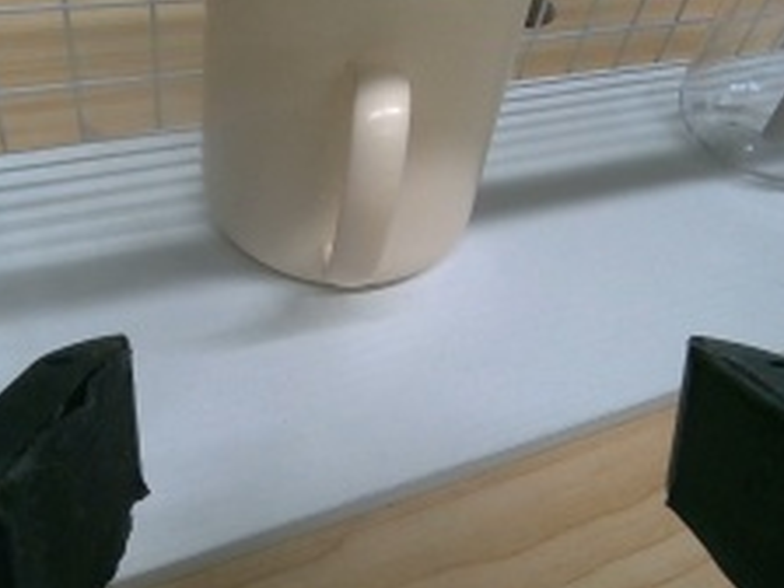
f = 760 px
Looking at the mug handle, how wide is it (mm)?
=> 12 mm
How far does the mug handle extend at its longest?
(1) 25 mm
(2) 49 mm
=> 2
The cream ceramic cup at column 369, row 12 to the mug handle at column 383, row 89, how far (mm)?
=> 21 mm
